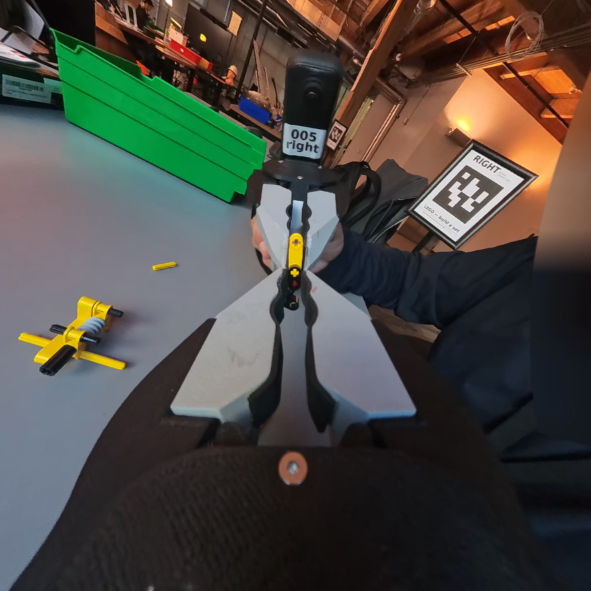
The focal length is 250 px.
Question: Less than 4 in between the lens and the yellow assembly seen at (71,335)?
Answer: No.

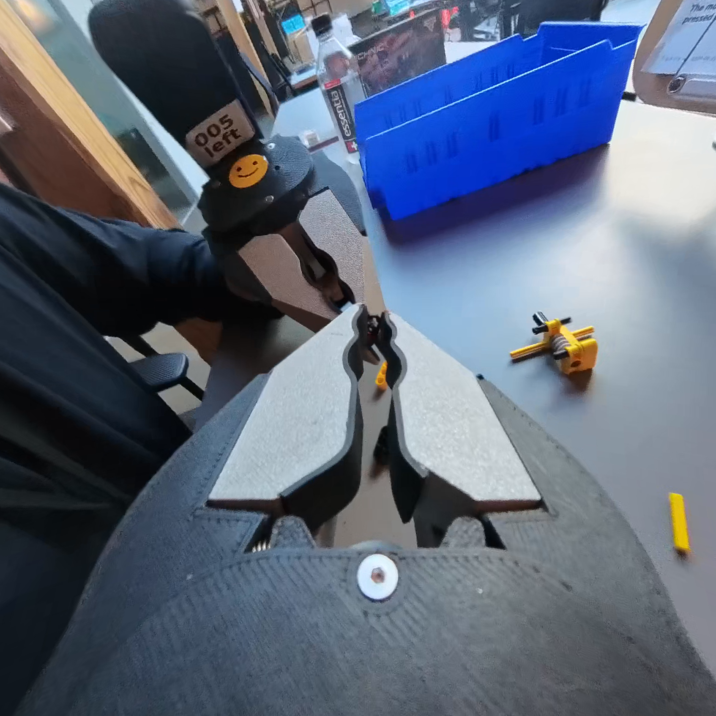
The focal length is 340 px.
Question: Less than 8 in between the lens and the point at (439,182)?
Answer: No.

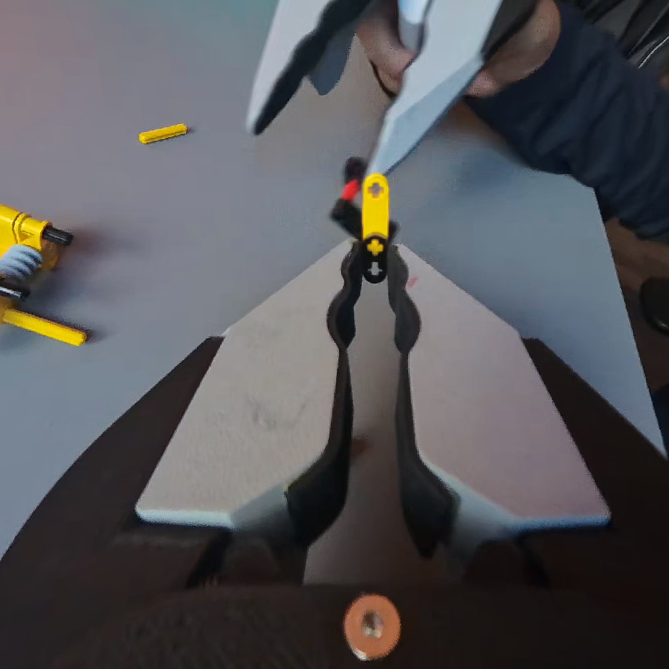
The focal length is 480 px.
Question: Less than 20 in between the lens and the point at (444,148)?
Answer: Yes.

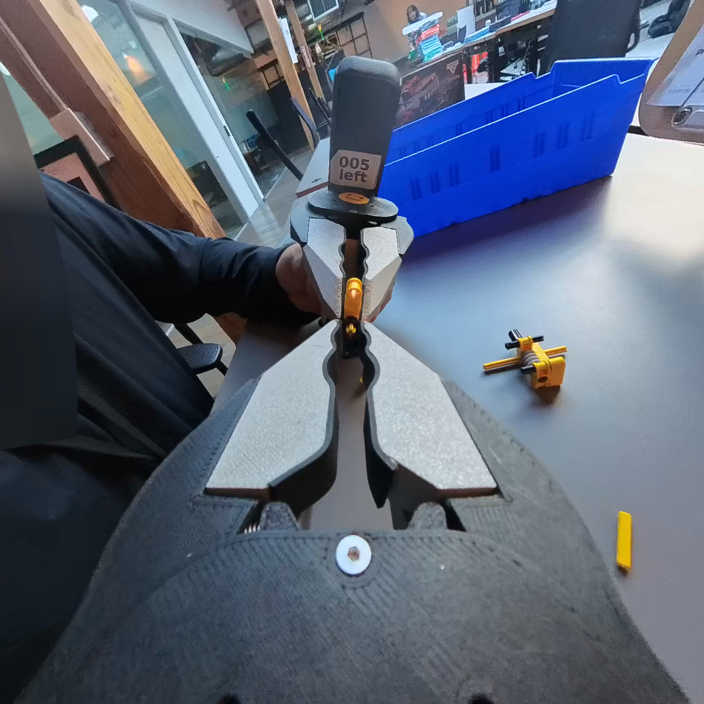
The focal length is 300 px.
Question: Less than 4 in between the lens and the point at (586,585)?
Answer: Yes.

